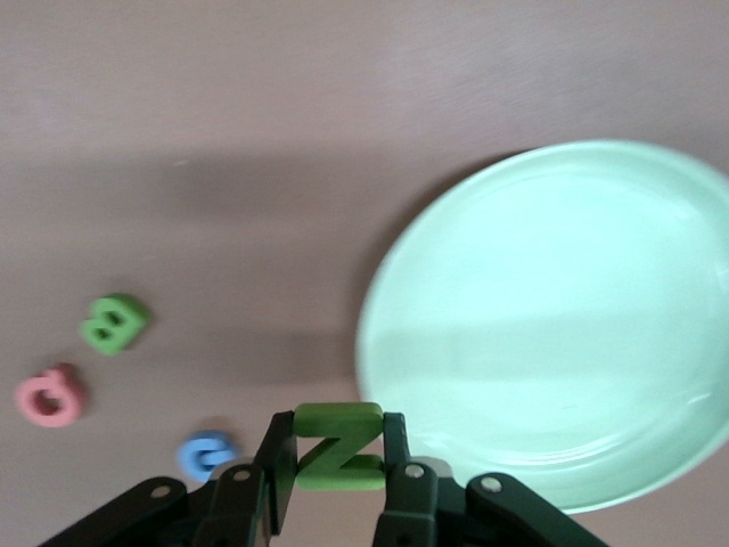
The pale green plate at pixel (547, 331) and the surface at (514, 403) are 46 mm apart.
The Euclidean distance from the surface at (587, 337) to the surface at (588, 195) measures 76 mm.
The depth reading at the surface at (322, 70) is 198 mm.
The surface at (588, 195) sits 209 mm from the camera.
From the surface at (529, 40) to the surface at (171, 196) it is 181 mm.
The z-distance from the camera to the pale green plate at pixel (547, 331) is 232 mm.
